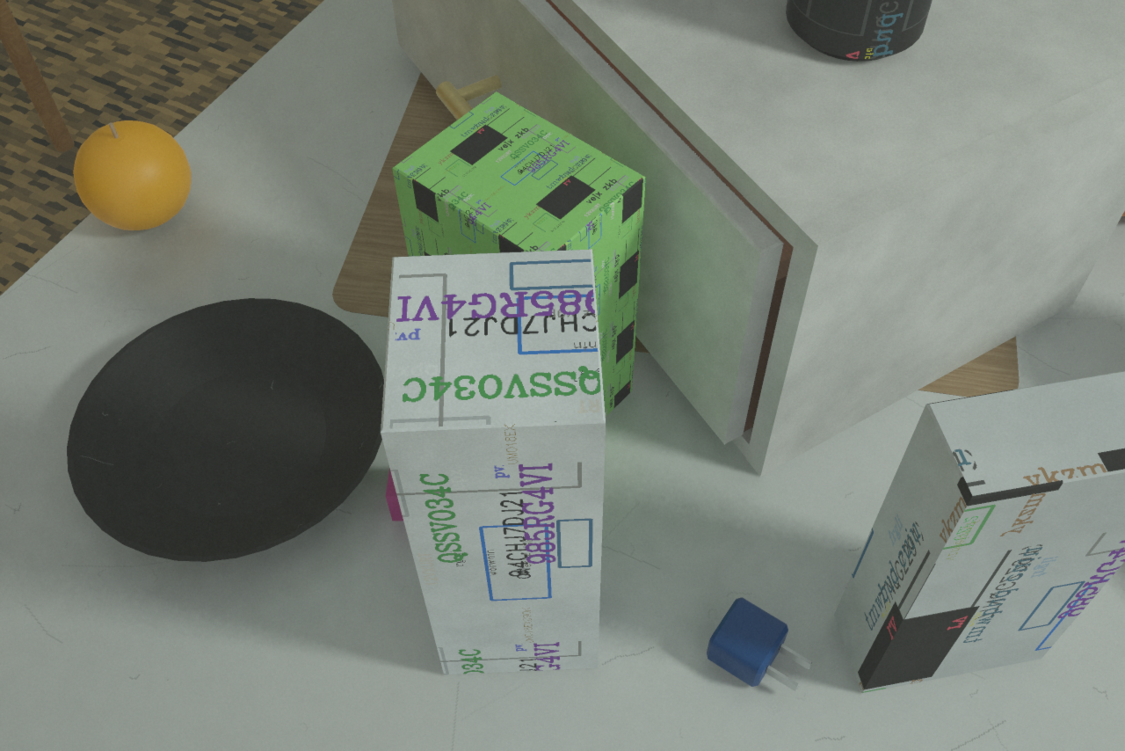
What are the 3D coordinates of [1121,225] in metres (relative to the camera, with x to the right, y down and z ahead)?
(0.349, -0.094, 0.694)

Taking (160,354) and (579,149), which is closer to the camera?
(579,149)

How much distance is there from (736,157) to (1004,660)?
0.265 meters

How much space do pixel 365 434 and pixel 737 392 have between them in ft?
0.641

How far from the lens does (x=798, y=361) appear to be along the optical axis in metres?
0.513

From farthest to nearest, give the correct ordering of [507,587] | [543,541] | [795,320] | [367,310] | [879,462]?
[367,310], [879,462], [795,320], [507,587], [543,541]

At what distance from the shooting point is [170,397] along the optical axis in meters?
0.617

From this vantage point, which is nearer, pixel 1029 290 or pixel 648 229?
pixel 648 229

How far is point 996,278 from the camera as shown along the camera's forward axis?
22.28 inches

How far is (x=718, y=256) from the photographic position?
49.9cm

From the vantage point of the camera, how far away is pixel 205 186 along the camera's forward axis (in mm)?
725

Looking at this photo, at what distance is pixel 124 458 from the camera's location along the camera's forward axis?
589 millimetres

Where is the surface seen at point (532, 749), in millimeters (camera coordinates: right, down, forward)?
(-14, 170, 505)

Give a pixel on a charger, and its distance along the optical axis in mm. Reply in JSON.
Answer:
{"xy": [751, 645], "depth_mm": 508}

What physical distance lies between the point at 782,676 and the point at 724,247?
0.197 m

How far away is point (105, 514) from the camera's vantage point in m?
0.554

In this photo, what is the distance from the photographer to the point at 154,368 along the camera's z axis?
61.8cm

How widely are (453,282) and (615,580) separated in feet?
0.717
